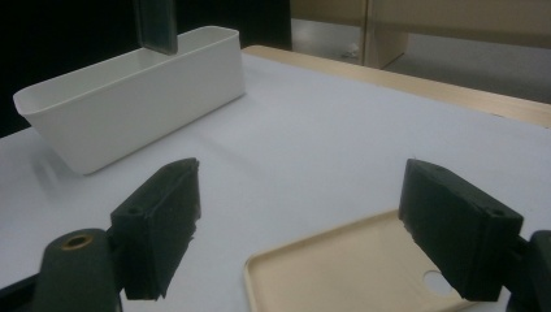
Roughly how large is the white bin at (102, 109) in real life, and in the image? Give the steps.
Actual span ≈ 25.7 cm
Edge pixels: (42, 135), (241, 67)
Apparent span = √((241 - 42)² + (135 - 67)²) = 210 px
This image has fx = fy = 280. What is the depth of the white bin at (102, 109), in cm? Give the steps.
Depth = focal length · actual span / apparent span = 280 · 25.7 / 210 = 34.3 cm
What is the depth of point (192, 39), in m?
0.452
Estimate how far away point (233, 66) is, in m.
0.413
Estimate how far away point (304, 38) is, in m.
2.675
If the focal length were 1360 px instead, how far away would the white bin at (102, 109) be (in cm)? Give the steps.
Depth = focal length · actual span / apparent span = 1360 · 25.7 / 210 = 166.4 cm
